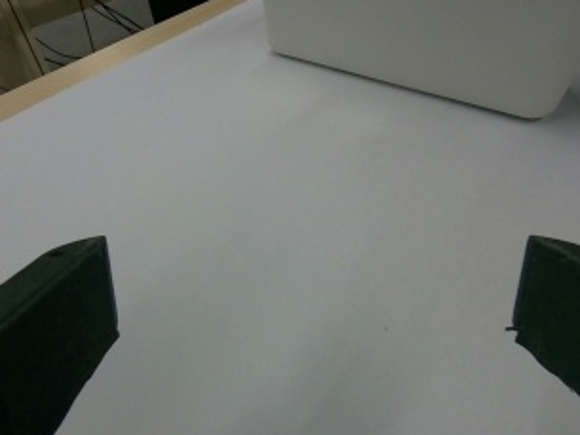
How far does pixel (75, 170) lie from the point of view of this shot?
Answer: Depth: 11.8 in.
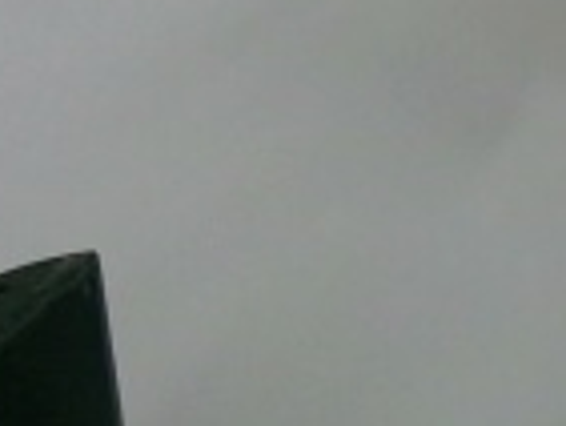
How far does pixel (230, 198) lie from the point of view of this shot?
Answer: Depth: 11.2 in.
